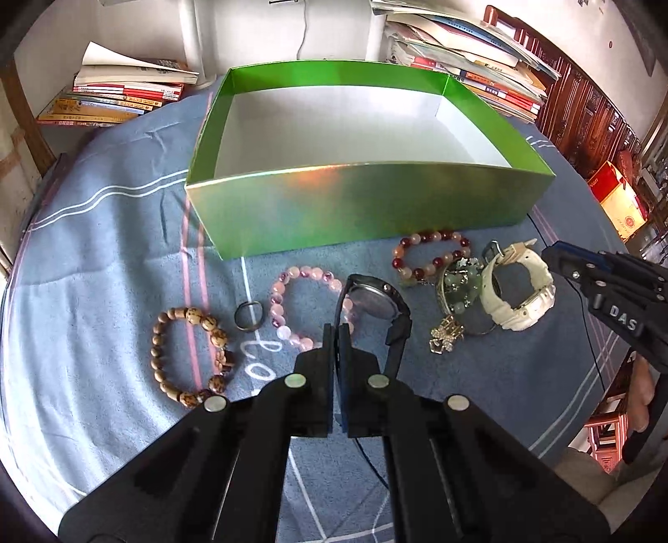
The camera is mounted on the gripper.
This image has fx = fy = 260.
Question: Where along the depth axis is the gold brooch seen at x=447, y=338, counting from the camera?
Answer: 0.143 m.

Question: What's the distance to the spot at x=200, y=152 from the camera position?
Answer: 0.127 m.

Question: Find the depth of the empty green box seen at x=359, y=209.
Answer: 0.153 m.

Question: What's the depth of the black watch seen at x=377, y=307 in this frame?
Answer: 0.137 m.

